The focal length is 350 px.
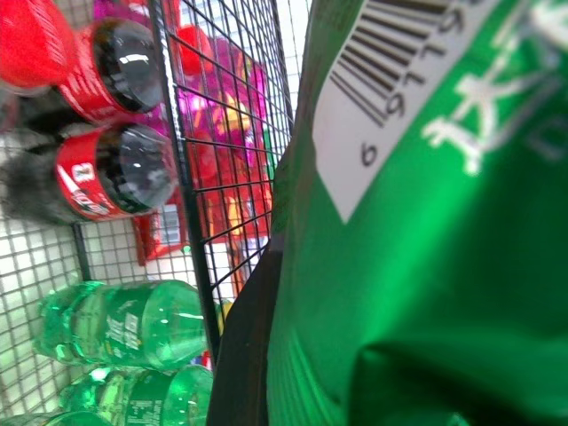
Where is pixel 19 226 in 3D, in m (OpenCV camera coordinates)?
(-0.193, 0.011, 0.255)

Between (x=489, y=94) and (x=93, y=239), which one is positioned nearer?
(x=489, y=94)

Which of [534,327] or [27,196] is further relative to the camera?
[27,196]

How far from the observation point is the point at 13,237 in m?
0.250

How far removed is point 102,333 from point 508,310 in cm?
24.4

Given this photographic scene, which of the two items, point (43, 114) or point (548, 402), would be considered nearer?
point (548, 402)

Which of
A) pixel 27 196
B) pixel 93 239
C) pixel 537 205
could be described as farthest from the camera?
pixel 93 239

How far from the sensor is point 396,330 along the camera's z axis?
0.042 metres

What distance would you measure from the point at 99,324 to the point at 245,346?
0.202 m

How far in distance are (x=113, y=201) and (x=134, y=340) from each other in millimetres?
86

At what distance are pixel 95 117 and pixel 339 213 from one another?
0.226m

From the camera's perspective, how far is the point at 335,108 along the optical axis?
5.9cm

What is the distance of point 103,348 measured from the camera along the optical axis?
224mm

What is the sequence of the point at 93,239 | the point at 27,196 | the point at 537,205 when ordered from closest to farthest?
the point at 537,205 → the point at 27,196 → the point at 93,239

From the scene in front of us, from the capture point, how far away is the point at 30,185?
218 mm

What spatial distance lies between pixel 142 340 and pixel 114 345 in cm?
2.3

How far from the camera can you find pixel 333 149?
59mm

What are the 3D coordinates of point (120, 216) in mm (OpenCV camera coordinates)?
(-105, 4, 228)

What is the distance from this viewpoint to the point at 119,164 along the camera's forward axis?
0.204 meters

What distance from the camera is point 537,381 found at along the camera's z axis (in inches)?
1.49

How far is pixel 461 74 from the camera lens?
0.144ft

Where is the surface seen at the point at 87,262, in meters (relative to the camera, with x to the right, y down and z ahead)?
(-0.178, 0.047, 0.319)

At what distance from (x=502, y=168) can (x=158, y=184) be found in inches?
8.44
